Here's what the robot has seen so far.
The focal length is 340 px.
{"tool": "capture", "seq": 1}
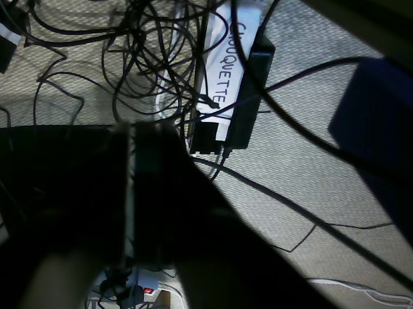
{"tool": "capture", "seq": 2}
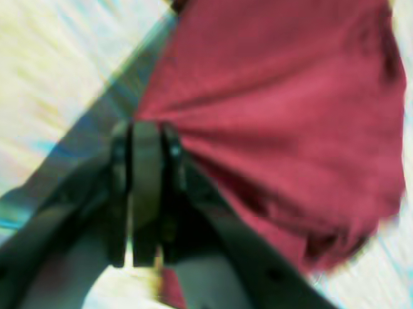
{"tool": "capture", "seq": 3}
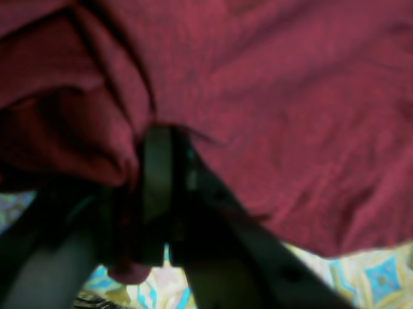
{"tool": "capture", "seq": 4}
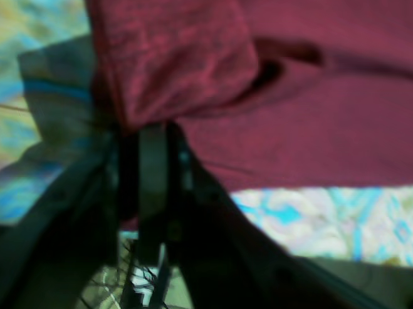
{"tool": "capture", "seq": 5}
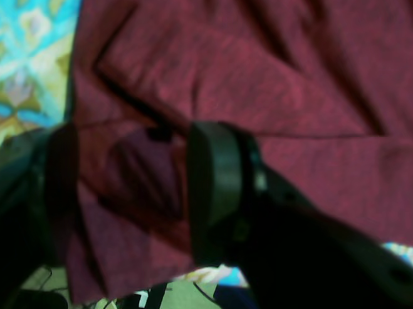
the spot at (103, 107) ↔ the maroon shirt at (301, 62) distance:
10 centimeters
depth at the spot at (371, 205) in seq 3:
24 centimeters
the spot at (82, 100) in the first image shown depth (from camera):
67 centimeters
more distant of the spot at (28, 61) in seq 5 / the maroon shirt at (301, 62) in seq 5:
the maroon shirt at (301, 62) in seq 5
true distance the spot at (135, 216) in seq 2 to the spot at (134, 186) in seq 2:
1 centimeter
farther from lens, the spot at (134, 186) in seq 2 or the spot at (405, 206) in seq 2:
the spot at (405, 206) in seq 2
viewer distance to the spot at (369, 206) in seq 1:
98 centimeters
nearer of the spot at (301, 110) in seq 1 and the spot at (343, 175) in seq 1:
the spot at (301, 110) in seq 1
